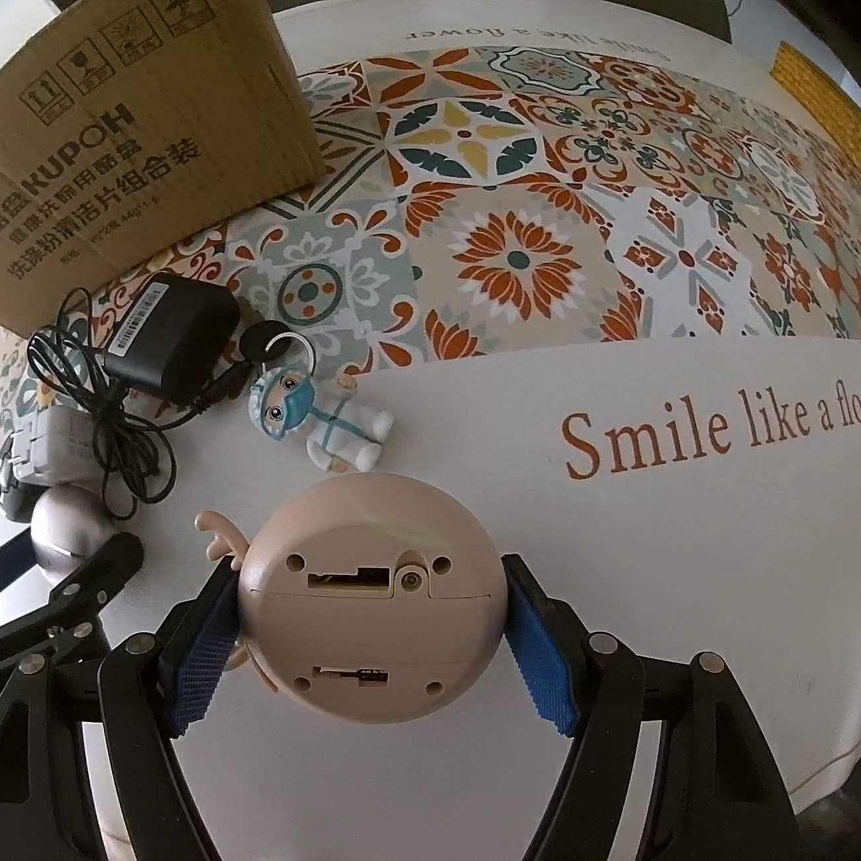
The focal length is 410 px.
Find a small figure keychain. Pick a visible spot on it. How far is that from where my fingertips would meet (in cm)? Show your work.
Where the fingertips would meet: pixel (374, 568), depth ≈ 12.9 cm
Small figure keychain: pixel (344, 434), depth ≈ 13.4 cm
Forward = object depth - fingertip depth = 13.4 - 12.9 = 0.5 cm
Right of the fingertips ≈ -1.0 cm
Down from the fingertips ≈ -4.3 cm
Distance = √(forward² + right² + down²) = √(0.5² + (-1.0)² + (-4.3)²) = 4.4 cm
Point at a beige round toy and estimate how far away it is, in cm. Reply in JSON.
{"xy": [373, 596], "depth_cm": 8.8}
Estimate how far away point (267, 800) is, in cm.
12.8
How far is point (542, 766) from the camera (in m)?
0.113
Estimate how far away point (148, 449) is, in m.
0.156
